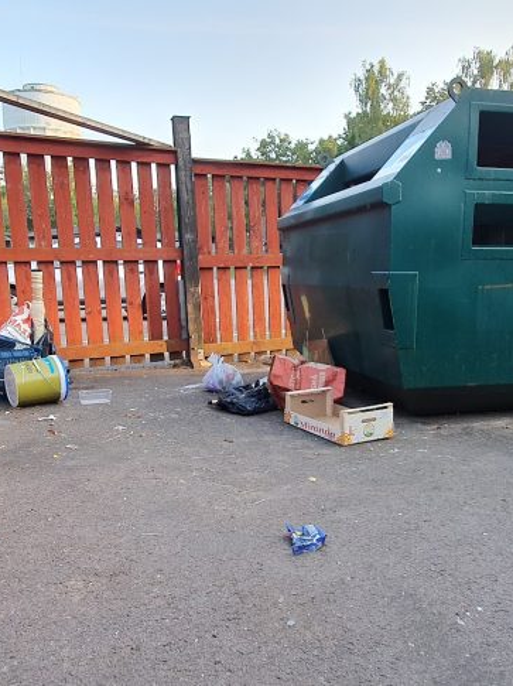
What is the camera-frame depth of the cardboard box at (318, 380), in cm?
368.4
